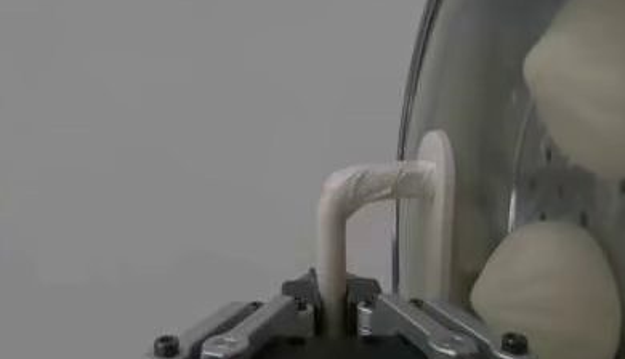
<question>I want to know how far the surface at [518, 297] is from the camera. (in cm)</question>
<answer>23.6 cm</answer>
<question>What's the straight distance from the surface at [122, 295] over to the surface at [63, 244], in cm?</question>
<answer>6.9 cm</answer>
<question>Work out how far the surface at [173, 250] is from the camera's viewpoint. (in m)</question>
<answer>0.471 m</answer>
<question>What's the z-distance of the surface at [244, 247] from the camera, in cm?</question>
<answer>47.8 cm</answer>
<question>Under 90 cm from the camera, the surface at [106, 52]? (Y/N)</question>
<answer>Y</answer>
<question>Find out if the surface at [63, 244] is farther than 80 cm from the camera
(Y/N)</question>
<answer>N</answer>
